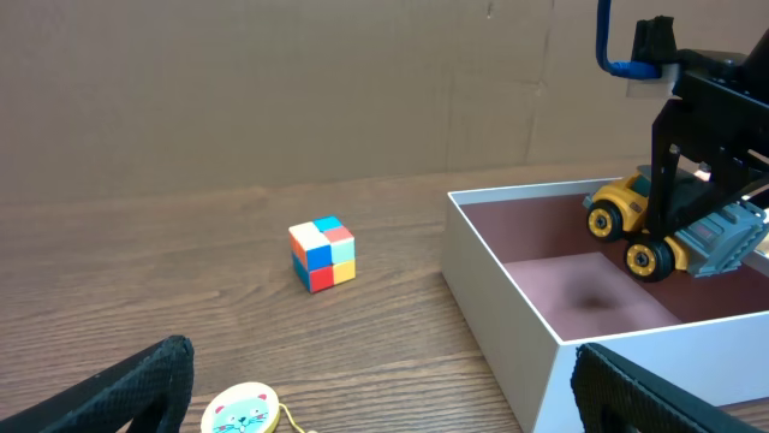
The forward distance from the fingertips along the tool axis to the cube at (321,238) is 10.0 in.
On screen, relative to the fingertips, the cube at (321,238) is higher.
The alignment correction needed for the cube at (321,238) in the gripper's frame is 2.4 in to the left and 4.3 in down.
